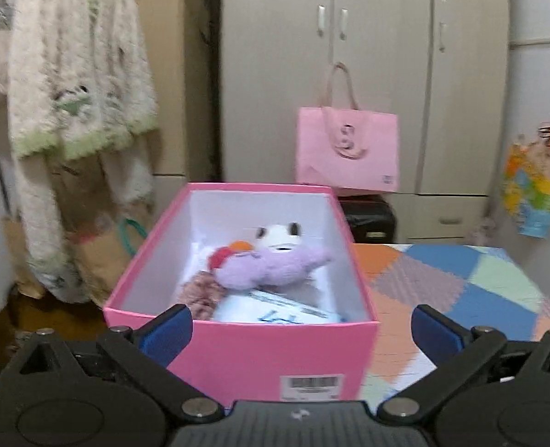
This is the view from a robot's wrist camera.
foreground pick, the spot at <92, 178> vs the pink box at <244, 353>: the pink box at <244, 353>
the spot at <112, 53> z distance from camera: 88.5 centimetres
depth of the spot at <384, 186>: 99.9 centimetres
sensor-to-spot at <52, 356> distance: 7.8 centimetres
